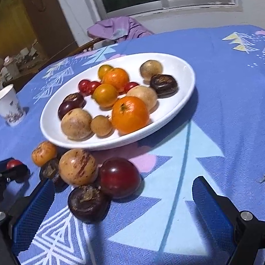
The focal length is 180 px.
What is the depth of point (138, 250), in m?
0.130
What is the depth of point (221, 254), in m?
0.101
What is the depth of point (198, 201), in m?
0.100
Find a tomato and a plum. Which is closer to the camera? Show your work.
Tomato: at (14, 163), depth: about 22.3 cm
Plum: at (120, 178), depth: about 15.7 cm
Comparison: 15.7 < 22.3
Closer to the camera: plum
